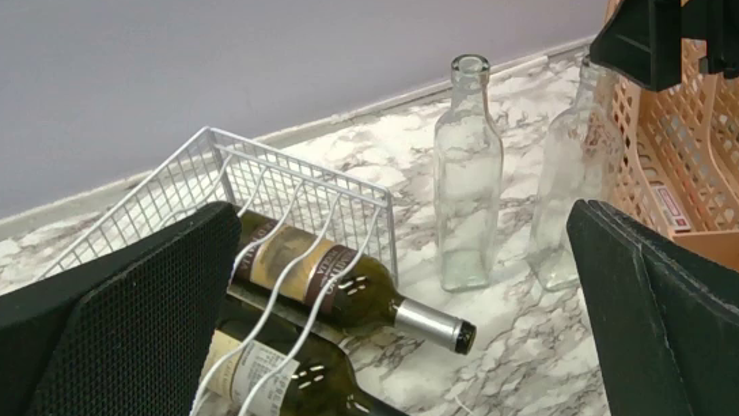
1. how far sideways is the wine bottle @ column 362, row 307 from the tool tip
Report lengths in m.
0.05 m to the left
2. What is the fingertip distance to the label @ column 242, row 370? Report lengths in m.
0.38 m
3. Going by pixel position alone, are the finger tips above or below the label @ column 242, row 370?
above
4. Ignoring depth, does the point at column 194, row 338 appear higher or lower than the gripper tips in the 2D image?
lower
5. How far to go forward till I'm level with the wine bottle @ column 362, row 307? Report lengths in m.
0.14 m
